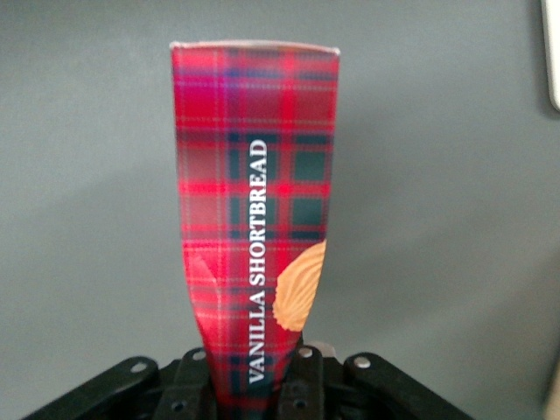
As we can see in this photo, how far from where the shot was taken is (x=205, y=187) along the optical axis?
0.088 metres

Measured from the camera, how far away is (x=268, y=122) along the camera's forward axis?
8.5 centimetres

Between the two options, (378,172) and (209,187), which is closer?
(209,187)

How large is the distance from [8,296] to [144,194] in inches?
7.31

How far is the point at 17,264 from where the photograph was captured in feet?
1.151

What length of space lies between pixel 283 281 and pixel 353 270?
0.330 metres

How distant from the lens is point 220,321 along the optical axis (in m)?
0.097

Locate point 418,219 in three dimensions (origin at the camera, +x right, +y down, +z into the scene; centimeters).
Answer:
(16.1, 0.5, 40.1)

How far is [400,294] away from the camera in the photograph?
43.2 cm

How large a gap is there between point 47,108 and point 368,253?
1.192 feet

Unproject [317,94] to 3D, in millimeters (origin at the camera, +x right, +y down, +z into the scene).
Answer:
(9, -30, 84)

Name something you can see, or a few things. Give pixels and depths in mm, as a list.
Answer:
- red cookie box (255, 220): 92 mm

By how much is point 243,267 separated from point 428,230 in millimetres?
365

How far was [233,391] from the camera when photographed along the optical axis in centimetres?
10.1

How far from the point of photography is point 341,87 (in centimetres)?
34.1

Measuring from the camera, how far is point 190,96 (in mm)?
82

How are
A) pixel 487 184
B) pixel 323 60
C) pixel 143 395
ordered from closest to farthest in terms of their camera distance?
pixel 323 60, pixel 143 395, pixel 487 184

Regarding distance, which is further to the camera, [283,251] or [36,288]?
[36,288]
